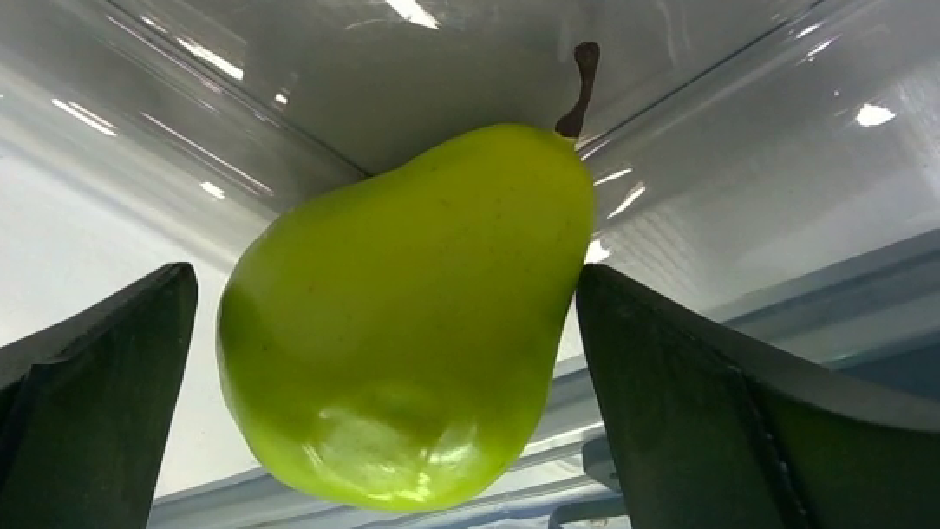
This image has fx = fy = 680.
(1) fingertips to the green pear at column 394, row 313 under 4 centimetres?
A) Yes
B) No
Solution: A
